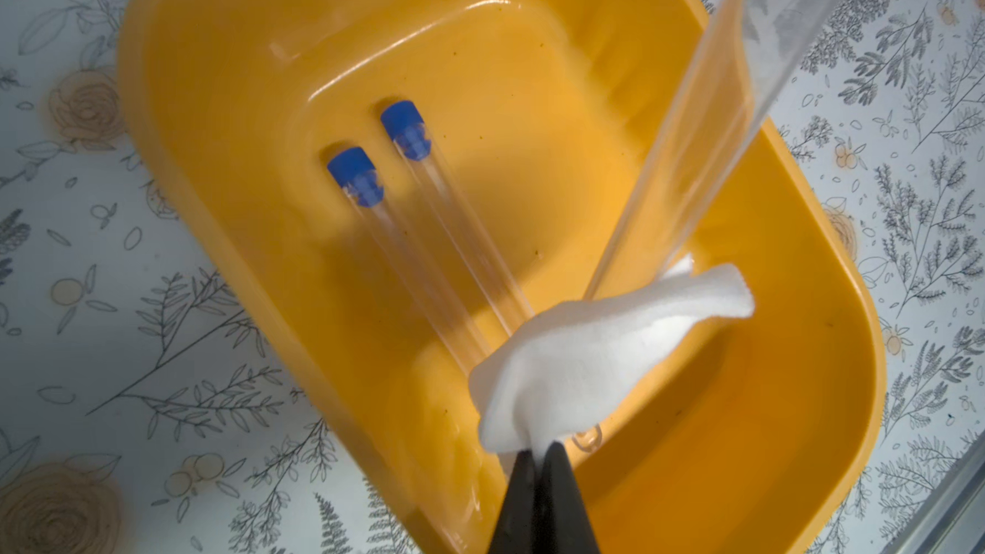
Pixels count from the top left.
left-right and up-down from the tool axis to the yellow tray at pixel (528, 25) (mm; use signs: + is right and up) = -3, 96
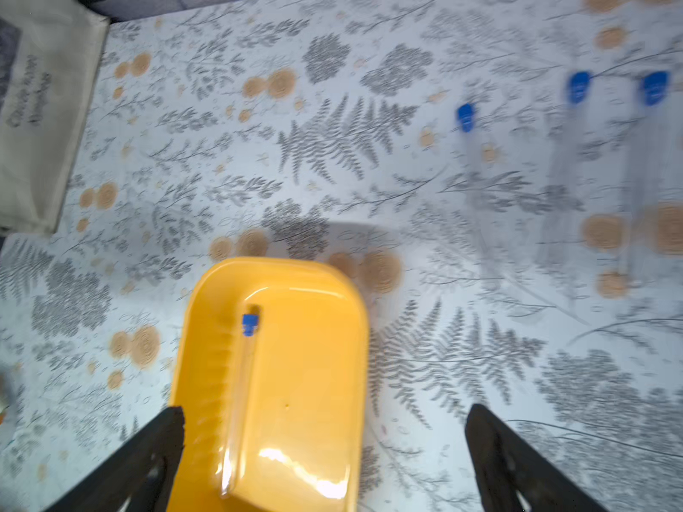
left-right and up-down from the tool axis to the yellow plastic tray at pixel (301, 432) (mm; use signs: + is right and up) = -19, -165
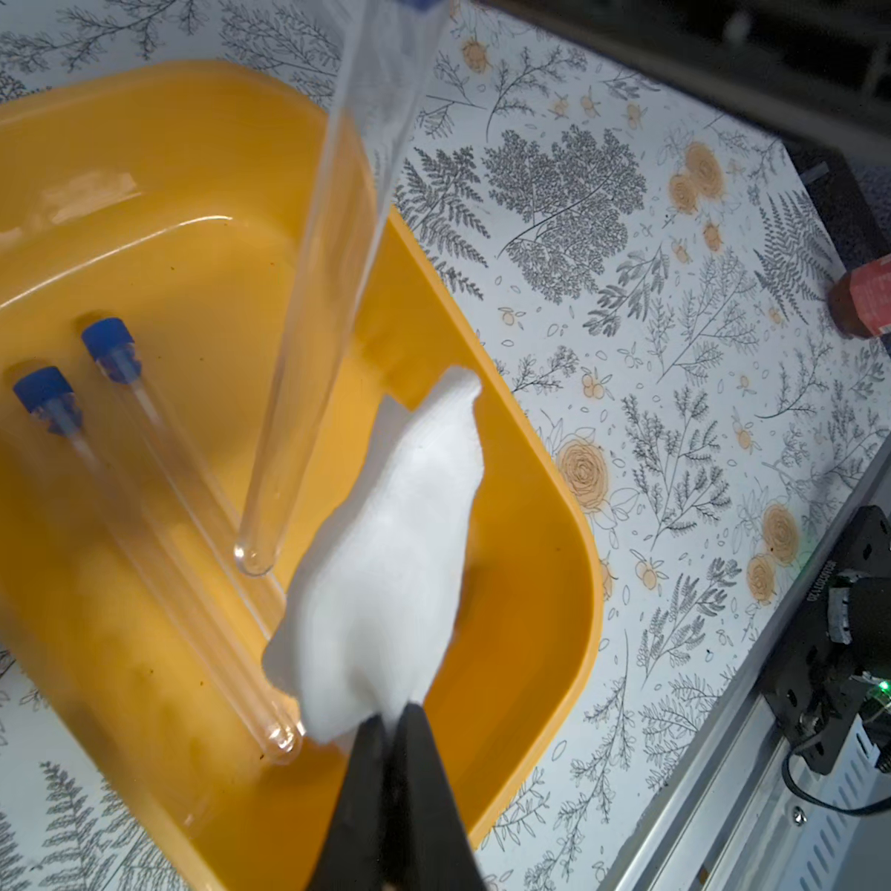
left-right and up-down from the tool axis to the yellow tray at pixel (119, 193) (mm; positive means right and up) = -96, 82
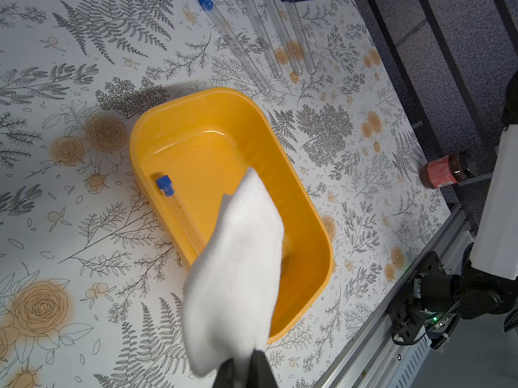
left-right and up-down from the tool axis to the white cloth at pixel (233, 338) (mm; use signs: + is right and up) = -3, 13
